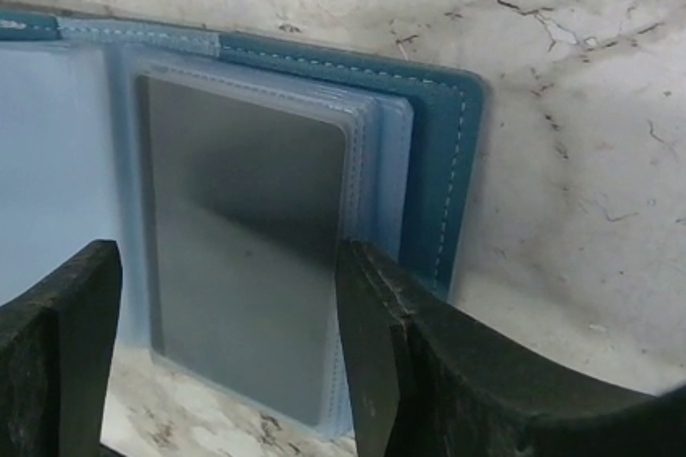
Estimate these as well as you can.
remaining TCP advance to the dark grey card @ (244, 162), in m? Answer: Around 0.019 m.
